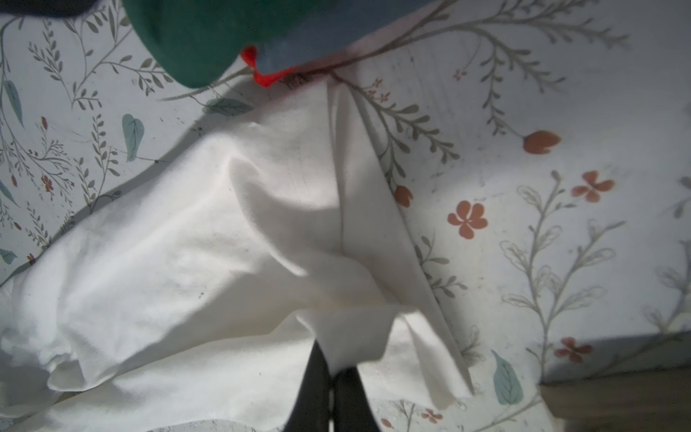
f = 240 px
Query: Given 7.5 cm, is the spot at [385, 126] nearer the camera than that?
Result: No
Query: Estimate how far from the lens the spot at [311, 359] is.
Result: The depth is 7.9 cm.
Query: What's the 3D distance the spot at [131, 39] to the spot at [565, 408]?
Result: Best guess: 28.9 cm.
